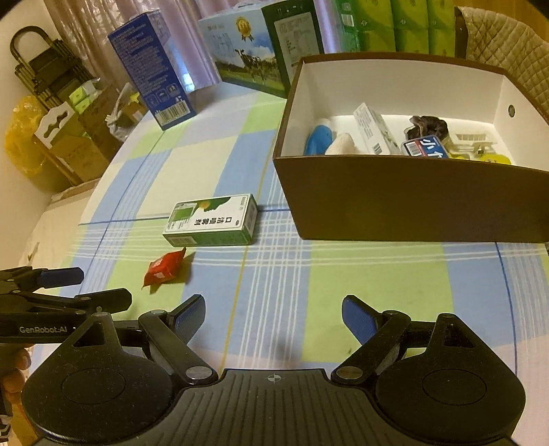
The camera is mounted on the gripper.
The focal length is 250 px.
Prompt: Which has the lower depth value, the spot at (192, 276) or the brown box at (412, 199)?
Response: brown box at (412, 199)

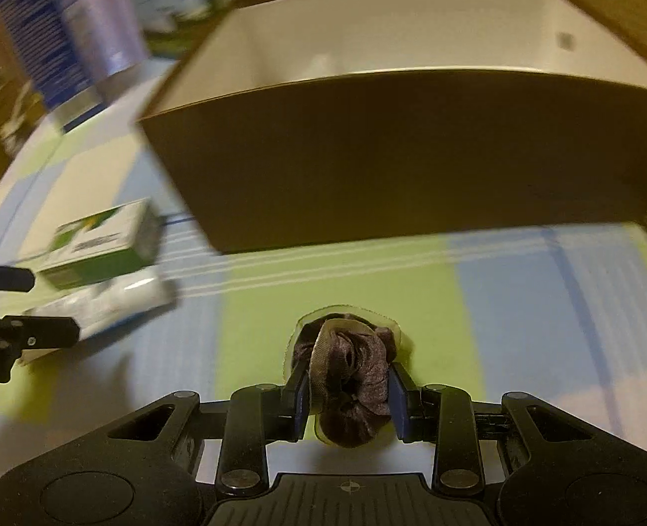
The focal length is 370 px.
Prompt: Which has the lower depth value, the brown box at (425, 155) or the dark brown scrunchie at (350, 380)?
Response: dark brown scrunchie

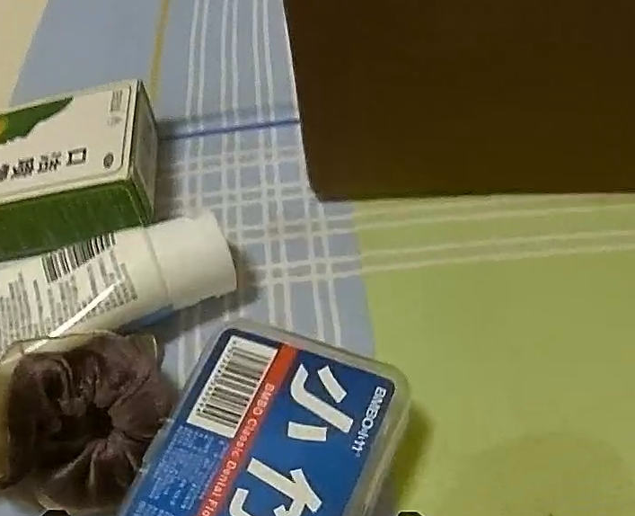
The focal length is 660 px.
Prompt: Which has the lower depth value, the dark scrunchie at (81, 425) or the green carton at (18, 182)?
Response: dark scrunchie

